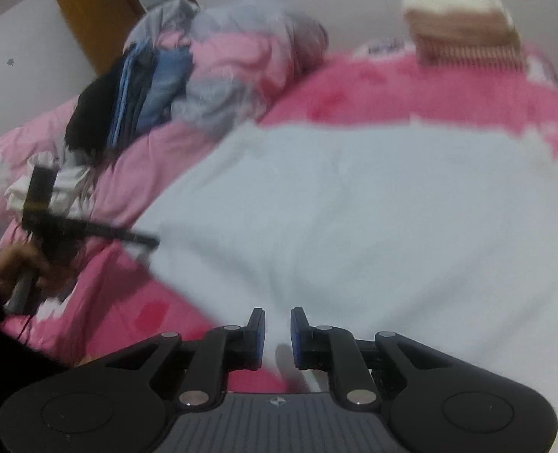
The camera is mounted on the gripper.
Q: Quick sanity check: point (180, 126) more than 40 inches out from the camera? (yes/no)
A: no
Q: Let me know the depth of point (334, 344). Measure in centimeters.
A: 8.3 centimeters
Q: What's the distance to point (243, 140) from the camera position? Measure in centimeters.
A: 43.7 centimeters
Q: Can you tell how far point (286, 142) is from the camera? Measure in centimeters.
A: 38.6 centimeters
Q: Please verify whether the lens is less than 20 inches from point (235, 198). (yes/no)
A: yes
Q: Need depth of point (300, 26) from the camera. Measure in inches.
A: 22.9 inches
